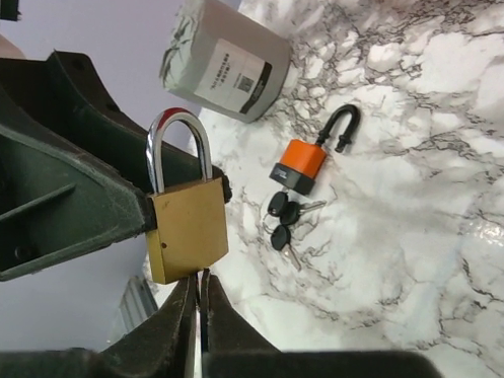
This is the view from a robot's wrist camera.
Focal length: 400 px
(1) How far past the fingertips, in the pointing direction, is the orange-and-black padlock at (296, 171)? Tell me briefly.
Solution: Close to 17.7 cm.
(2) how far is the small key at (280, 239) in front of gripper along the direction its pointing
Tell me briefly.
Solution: The small key at (280, 239): 14.7 cm.
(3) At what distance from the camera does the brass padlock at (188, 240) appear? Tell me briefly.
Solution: Estimated at 14.0 cm.
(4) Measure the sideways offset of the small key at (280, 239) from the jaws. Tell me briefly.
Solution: My estimate is 6.5 cm right.
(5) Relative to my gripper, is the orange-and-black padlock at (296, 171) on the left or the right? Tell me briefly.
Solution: Right for the orange-and-black padlock at (296, 171).
